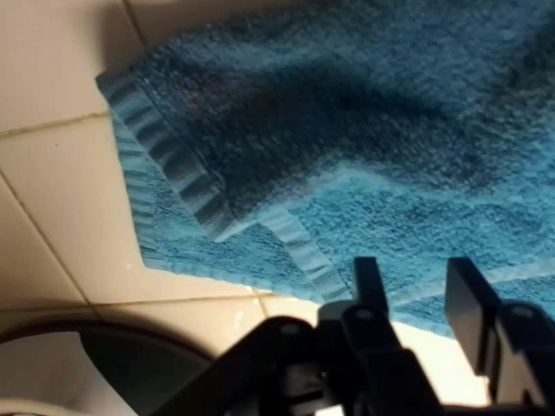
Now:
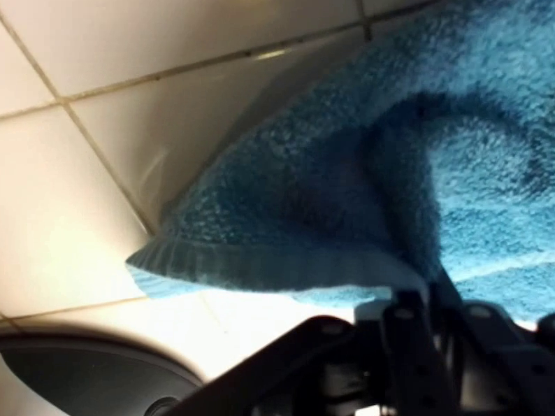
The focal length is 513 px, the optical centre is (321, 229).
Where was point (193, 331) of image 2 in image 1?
hidden
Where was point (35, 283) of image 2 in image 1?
[119, 271]
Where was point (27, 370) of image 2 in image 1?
[97, 354]
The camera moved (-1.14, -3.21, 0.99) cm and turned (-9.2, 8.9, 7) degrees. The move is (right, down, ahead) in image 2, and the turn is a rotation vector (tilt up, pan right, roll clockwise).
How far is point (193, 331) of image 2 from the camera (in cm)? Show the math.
Same point in image 1: hidden, so can't triangulate
Depth: about 29.0 cm
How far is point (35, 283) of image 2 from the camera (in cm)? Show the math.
Same point in image 1: (119, 271)
Lens distortion: small
Without the rotation = (119, 271) rotated by (9.2, -8.9, -7) degrees = (24, 220)
Parallax in y = 220 - 283 = -63 px
Pixels from centre = 220 - 229 = -9 px
Depth = (focal length * move down - pixels from centre * move ahead) / parallax = (513 * (-3.21) - (-9) * 0.99) / (-63) = (-1646.73 - (-8.91)) / (-63) = -1637.82 / (-63) = 26.0 cm
